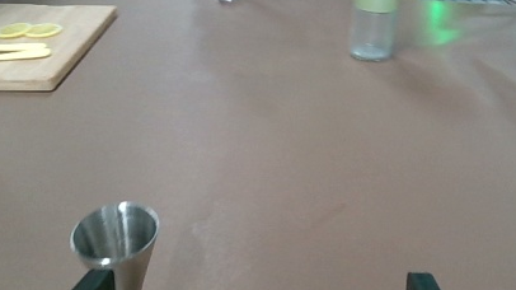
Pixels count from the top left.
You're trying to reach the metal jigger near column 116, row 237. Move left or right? left
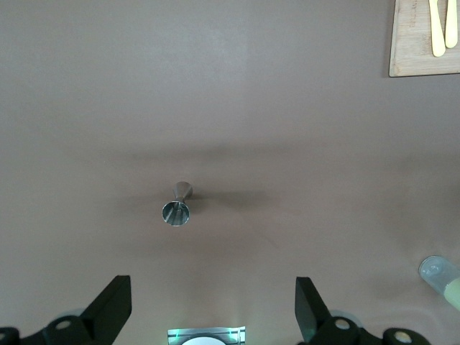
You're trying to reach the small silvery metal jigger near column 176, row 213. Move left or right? left
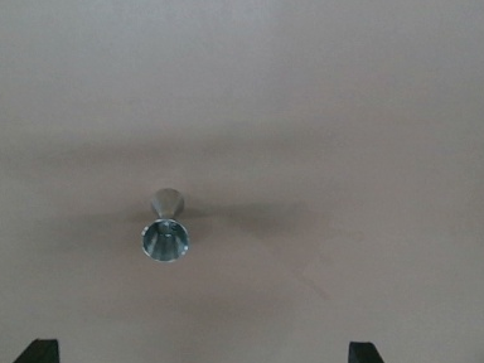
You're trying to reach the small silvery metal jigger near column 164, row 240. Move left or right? left
